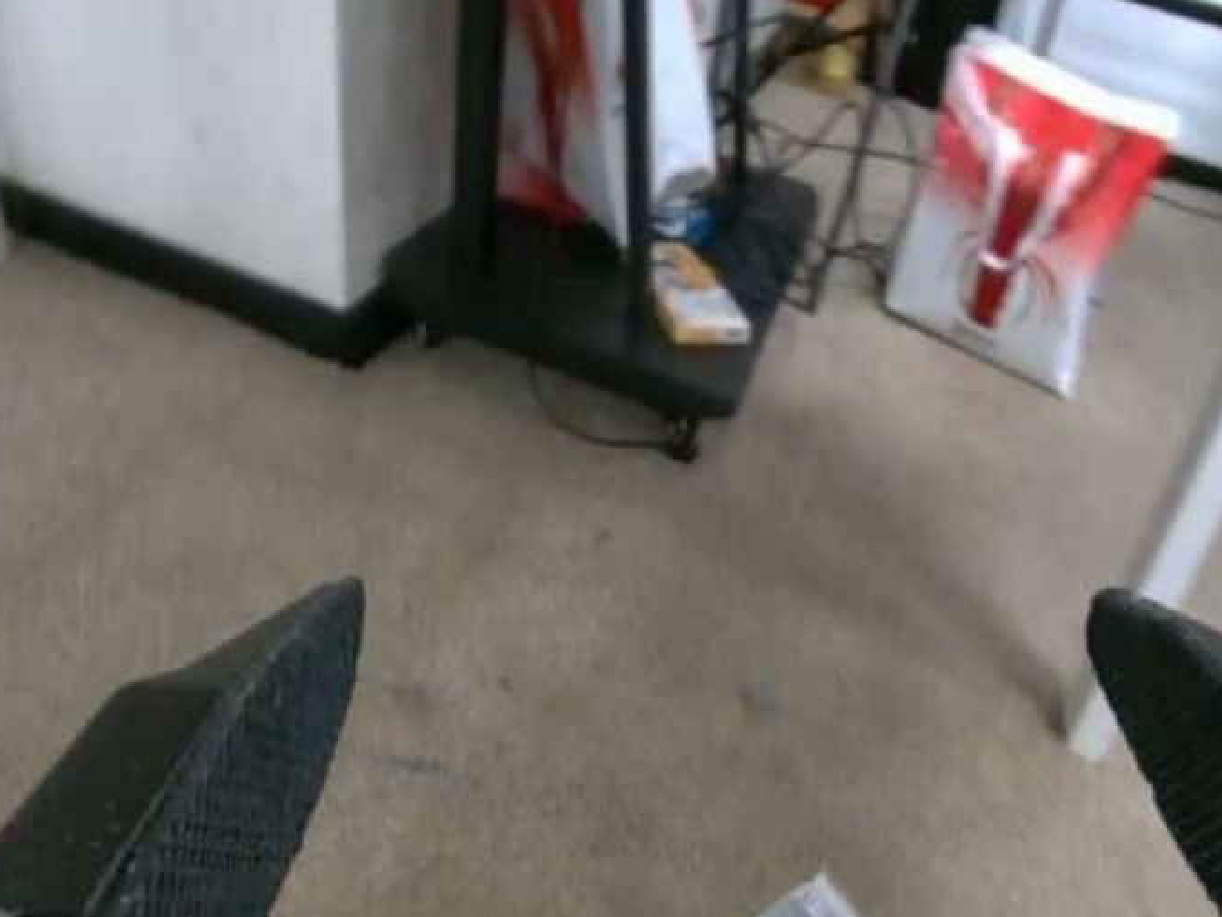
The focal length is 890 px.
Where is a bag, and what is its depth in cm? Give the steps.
Pixel: (1041, 168)
Endpoints: (924, 172), (1111, 248)
Apparent size = √((1111 − 924)² + (248 − 172)²) = 202 px
Actual size ≈ 26.8 cm
Distance = focal length × actual size ÷ apparent size = 890 × 26.8 ÷ 202 = 118.1 cm
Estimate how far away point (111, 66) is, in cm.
92.2
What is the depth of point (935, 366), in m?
1.304
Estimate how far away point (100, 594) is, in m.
0.698
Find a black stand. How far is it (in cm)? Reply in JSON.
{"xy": [519, 281], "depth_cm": 103.1}
